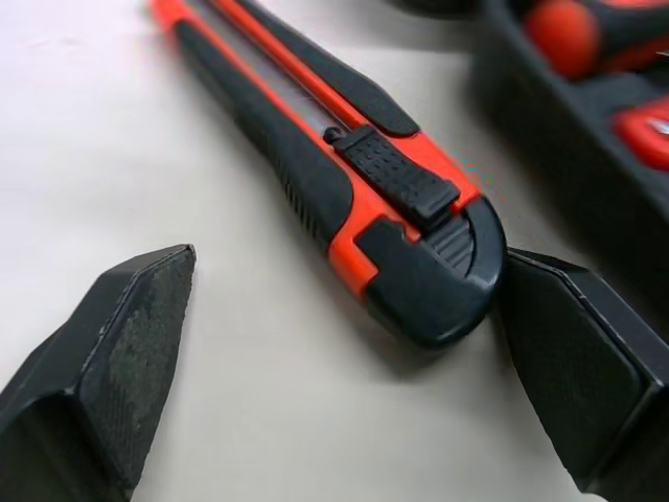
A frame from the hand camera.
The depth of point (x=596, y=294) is 6.7 centimetres.
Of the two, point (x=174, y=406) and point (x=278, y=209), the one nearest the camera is point (x=174, y=406).
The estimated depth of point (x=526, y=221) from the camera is 11.1 centimetres.
